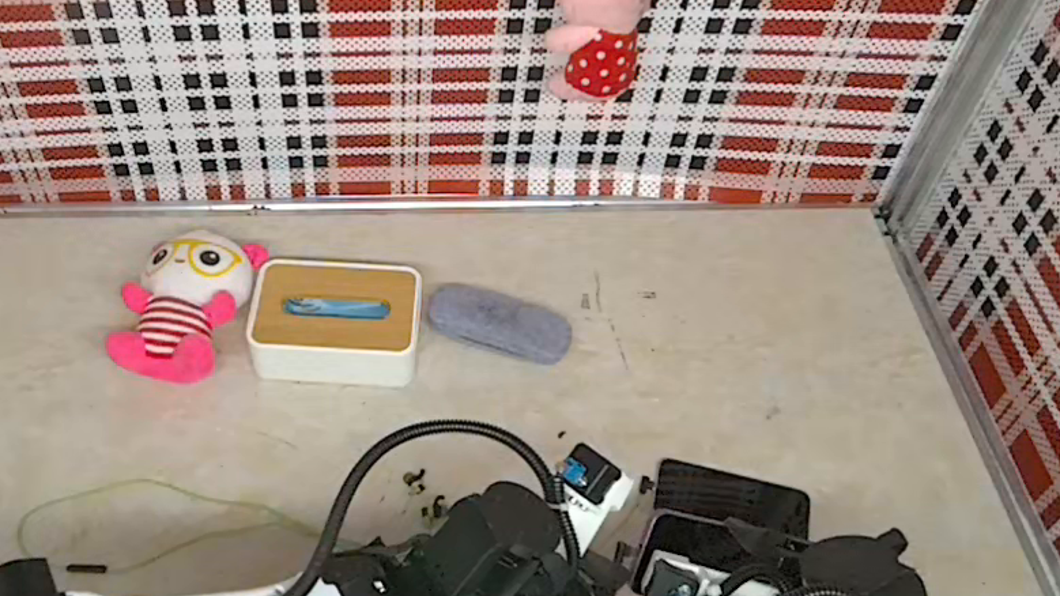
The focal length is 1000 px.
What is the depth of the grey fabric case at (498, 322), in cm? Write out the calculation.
Real span ≈ 16.3 cm
Endpoints: (425, 304), (570, 340)
Span in the image = sqrt((570 - 425)^2 + (340 - 304)^2) = 149 px
Distance from the camera = focal length * real span / span in the image = 1000 * 16.3 / 149 = 109.4 cm
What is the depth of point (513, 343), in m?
1.075
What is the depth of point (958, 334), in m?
1.165
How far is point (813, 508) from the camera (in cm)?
96.3
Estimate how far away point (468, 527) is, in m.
0.603
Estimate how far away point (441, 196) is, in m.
1.287
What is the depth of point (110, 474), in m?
1.012
